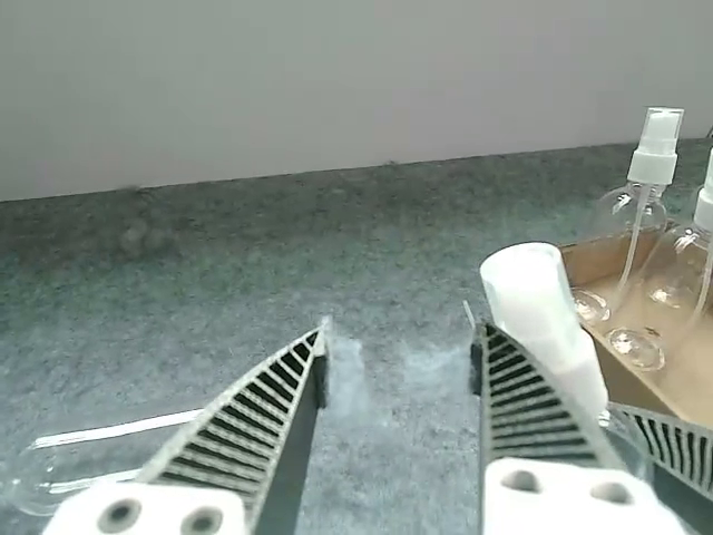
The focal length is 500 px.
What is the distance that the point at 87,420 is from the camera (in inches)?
10.77

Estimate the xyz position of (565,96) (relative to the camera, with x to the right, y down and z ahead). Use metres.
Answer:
(0.212, -0.174, 0.513)

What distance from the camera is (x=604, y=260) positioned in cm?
37.0

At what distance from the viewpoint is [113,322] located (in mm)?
327

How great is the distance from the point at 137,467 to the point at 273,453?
202mm

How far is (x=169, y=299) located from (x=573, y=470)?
314 millimetres

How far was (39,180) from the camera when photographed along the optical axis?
42.2 cm

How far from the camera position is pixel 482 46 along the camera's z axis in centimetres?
45.4

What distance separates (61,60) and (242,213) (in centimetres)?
17.0

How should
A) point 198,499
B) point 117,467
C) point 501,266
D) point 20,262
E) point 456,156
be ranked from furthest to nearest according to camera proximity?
point 456,156
point 20,262
point 117,467
point 501,266
point 198,499

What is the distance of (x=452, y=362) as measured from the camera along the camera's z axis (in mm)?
321

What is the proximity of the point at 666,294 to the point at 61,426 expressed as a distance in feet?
1.35

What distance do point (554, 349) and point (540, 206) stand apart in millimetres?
381

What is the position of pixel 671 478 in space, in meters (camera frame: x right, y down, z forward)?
(0.090, 0.060, 0.144)

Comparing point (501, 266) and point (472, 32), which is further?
point (472, 32)

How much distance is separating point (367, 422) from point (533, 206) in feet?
0.92

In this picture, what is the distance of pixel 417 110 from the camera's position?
0.48 metres

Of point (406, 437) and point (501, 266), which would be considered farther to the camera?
point (406, 437)

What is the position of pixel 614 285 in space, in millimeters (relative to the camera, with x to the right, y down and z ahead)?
(197, 14, 385)

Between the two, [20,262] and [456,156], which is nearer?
[20,262]

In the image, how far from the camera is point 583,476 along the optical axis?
77 millimetres

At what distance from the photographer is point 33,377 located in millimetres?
292

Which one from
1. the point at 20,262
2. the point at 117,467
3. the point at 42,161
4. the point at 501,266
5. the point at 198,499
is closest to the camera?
the point at 198,499
